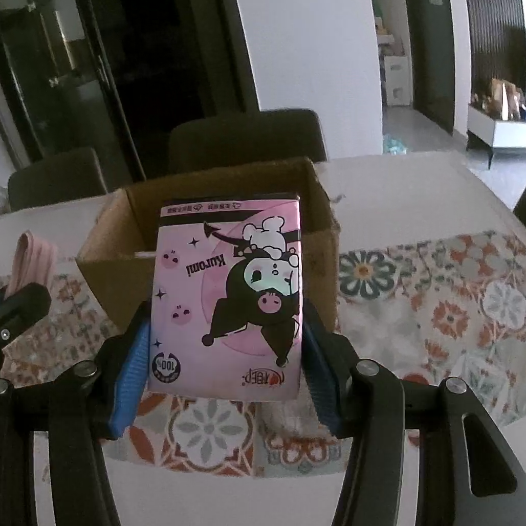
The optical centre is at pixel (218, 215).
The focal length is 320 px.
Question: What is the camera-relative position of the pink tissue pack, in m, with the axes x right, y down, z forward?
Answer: (0.001, 0.024, 0.100)

